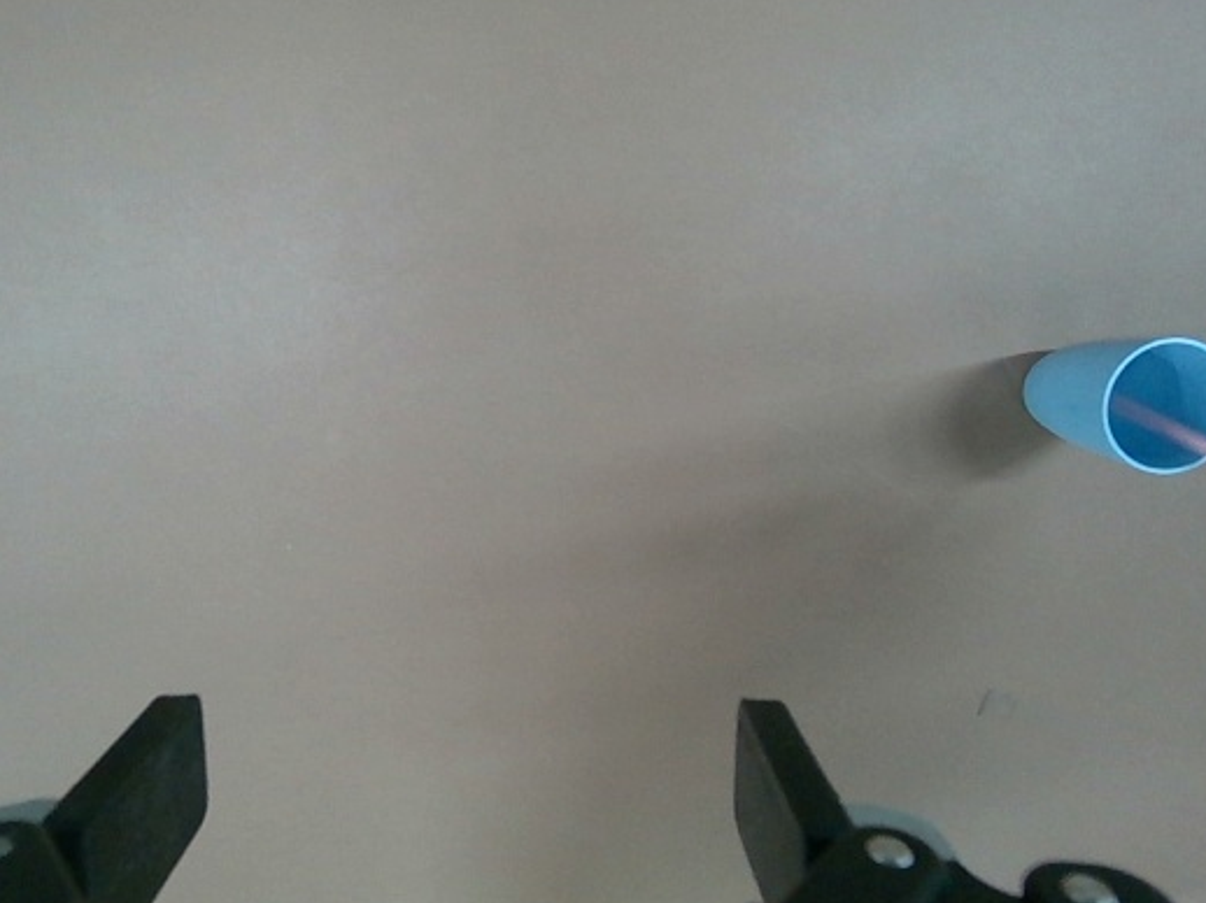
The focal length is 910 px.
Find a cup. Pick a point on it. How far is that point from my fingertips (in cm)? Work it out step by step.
Where the fingertips would meet: pixel (469, 753), depth ≈ 16.4 cm
Cup: pixel (1088, 396), depth ≈ 53.0 cm
Ahead = object depth − fingertip depth = 53.0 − 16.4 = 36.6 cm
Right of the fingertips ≈ 34.3 cm
Down from the fingertips ≈ -7.2 cm
Distance = √(ahead² + right² + down²) = √(36.6² + 34.3² + (-7.2)²) = 50.7 cm
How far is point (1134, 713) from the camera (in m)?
0.640
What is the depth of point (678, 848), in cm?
64.5
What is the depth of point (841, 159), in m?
0.592
